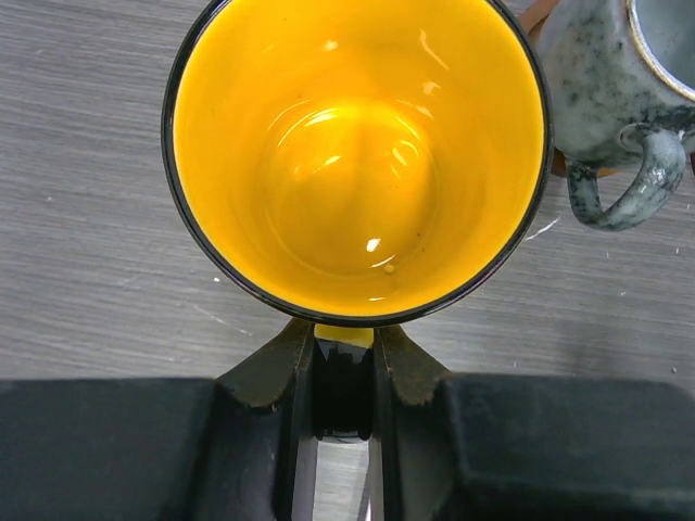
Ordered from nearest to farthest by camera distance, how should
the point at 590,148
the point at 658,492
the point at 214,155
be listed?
the point at 658,492 → the point at 214,155 → the point at 590,148

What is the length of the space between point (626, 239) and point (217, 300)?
24.1 cm

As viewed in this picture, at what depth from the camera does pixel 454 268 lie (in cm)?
10.7

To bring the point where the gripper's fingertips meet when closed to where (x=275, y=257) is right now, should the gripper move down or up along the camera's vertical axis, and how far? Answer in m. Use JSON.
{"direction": "up", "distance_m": 0.018}

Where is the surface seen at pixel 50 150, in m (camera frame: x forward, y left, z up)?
(0.239, 0.169, 0.064)

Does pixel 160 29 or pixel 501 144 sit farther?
pixel 160 29

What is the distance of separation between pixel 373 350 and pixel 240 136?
71 mm

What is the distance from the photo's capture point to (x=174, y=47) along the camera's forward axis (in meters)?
0.24

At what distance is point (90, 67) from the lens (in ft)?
0.79

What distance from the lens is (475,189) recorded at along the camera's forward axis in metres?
0.12

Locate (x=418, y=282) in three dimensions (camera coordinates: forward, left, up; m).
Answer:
(0.111, -0.018, -0.005)

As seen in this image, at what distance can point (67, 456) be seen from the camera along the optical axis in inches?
1.21

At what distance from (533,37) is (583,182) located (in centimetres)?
9.3

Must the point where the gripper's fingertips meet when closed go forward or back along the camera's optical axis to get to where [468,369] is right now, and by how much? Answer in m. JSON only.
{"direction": "forward", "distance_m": 0.094}

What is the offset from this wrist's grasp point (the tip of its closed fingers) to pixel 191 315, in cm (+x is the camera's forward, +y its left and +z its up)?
(8.9, 8.6, -1.3)

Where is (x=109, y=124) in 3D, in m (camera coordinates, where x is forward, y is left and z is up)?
(0.241, 0.137, 0.079)

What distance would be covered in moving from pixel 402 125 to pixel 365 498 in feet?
0.67

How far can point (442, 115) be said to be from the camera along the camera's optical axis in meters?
0.13

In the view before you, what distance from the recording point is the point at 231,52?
0.10m

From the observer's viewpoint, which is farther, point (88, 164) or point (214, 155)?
point (88, 164)

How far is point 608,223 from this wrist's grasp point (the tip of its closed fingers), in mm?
124

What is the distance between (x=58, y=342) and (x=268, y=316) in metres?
0.12

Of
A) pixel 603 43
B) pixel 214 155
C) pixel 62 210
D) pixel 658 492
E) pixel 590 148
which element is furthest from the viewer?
pixel 62 210

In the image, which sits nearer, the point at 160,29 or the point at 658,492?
the point at 658,492

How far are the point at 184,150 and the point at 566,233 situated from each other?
0.741 feet

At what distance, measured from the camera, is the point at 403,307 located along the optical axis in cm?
9.5

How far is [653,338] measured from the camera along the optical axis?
0.816 ft
